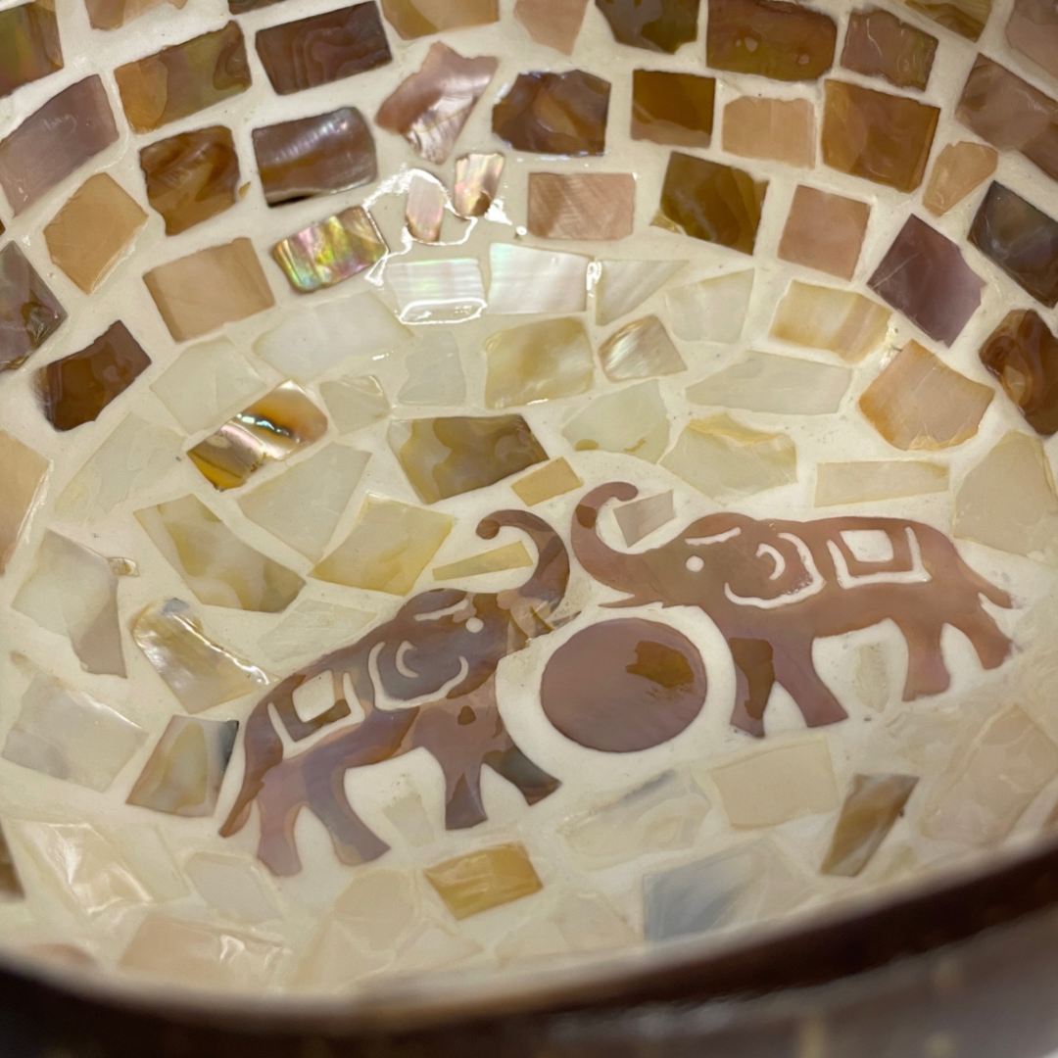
Please tell me the depth of the elephant motif @ [803, 597] as seen from the camera. Measure in inches. Leave out the unit. -> 8.0
Please tell me the depth of the brown shell tile @ [462, 452] as seen from the camera. Measure in inches. Leave out the unit. -> 8.3
Please tell me the depth of the amber colored tile @ [184, 78] as seen from the camera. Measure in inches. Leave out the unit. -> 8.0
Please tell me the depth of the point at [433, 453] as seen from the camera. Measure in inches. Leave out the unit. -> 8.3
Please tell me the depth of the circular medallion as seen from the camera. Measure in inches. Leave out the unit. -> 7.7
Please tell me the depth of the point at [916, 508] as seen from the camera. Measure in inches. Leave out the unit. -> 8.1
